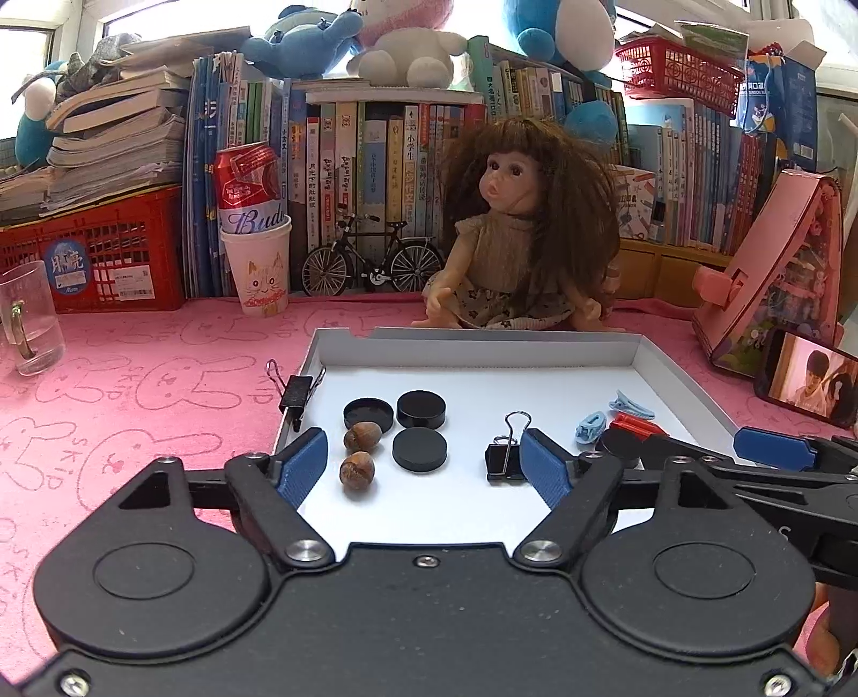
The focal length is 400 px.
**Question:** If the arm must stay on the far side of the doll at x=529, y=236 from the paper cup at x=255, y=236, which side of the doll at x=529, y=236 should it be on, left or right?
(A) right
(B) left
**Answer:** A

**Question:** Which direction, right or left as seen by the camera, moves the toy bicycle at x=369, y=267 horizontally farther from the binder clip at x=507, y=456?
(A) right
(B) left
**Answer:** B

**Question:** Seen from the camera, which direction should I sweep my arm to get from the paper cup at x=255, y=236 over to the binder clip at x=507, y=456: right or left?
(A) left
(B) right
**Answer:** B

